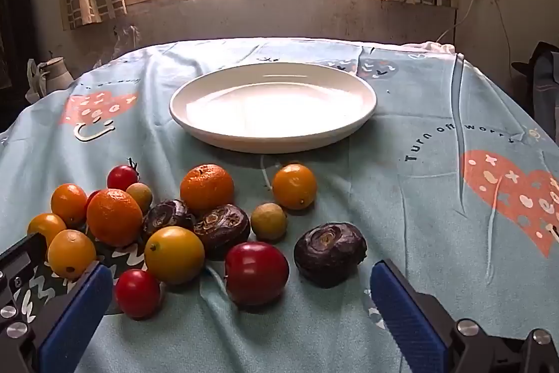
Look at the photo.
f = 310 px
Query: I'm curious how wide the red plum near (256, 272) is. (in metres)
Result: It measures about 0.036 metres.
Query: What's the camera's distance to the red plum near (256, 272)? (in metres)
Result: Roughly 0.168 metres.
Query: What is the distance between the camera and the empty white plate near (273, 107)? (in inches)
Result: Depth: 15.5 inches.
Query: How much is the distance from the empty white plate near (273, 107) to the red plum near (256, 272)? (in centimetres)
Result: The distance is about 27.0 centimetres.
